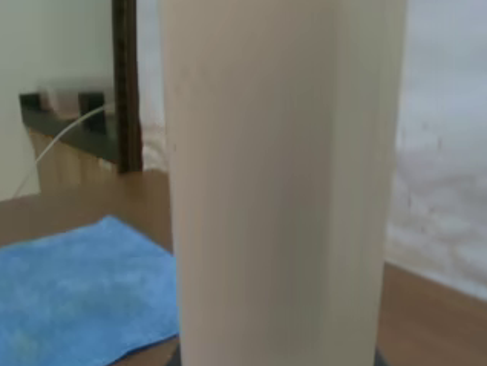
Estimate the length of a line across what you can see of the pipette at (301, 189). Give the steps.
Actual size: about 2.8 cm
Edges: (170, 189), (389, 189)
Apparent size = 389 - 170 = 219 px
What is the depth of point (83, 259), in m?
0.60
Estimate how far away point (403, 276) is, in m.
0.57
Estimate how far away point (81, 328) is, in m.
0.47
